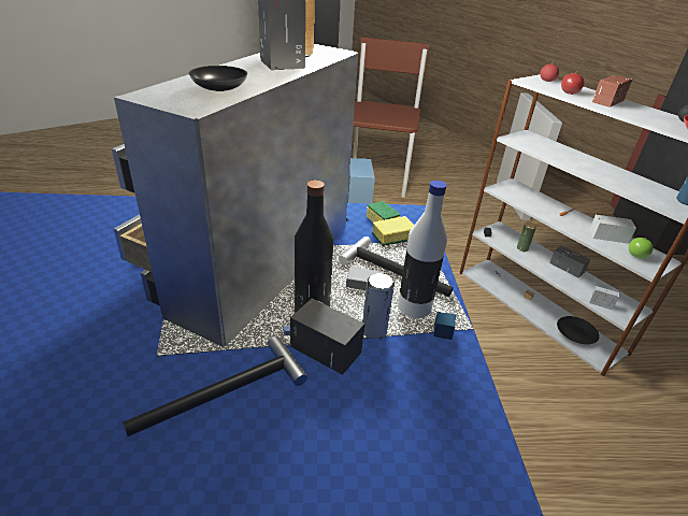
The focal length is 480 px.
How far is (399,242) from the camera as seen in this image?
1.259 metres

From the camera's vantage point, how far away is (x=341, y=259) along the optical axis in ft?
3.807

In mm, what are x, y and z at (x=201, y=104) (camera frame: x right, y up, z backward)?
(-213, 229, -713)

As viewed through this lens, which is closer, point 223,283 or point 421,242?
point 223,283

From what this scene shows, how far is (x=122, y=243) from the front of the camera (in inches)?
37.05

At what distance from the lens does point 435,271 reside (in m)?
0.962

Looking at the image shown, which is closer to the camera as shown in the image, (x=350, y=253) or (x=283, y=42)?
(x=283, y=42)

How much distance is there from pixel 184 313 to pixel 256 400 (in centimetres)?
23.3

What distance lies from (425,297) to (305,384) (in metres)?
0.308

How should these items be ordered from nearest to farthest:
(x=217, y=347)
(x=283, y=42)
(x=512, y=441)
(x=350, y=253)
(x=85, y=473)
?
(x=85, y=473) < (x=512, y=441) < (x=283, y=42) < (x=217, y=347) < (x=350, y=253)

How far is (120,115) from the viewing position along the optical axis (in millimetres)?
729

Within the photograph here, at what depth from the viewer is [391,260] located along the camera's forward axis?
3.785 ft

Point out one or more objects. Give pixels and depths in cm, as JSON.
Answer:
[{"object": "hammer", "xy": [221, 388], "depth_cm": 82.0}, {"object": "sponge", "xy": [381, 212], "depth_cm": 131.0}, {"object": "bottle", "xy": [424, 257], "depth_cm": 93.5}, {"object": "bowl", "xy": [218, 75], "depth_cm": 80.7}]

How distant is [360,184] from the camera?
271.5 cm

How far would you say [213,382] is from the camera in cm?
86.0

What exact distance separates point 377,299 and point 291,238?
0.830 feet

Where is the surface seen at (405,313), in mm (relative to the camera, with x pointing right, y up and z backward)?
(133, -119, -1030)

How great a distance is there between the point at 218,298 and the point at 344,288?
325 mm
